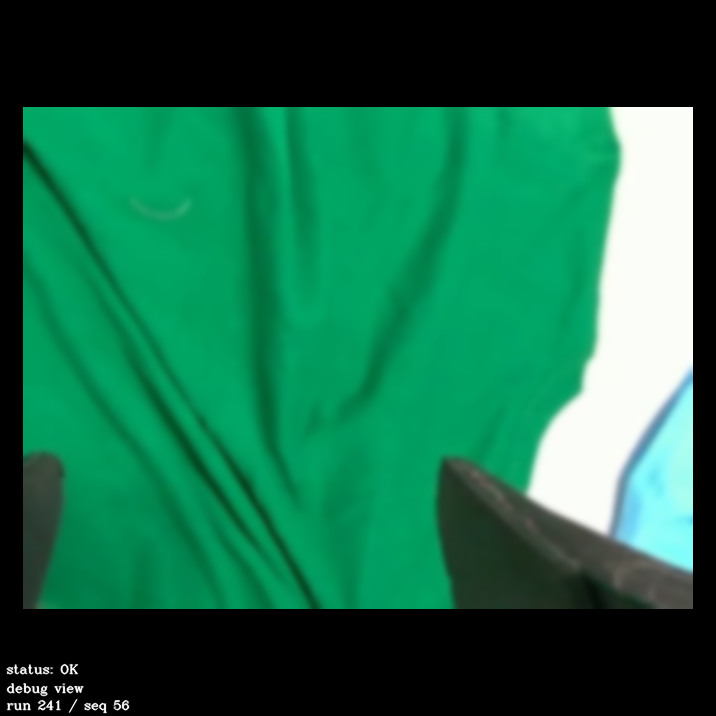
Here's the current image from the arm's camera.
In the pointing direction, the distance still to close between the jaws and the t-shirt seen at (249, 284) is 6.2 in.
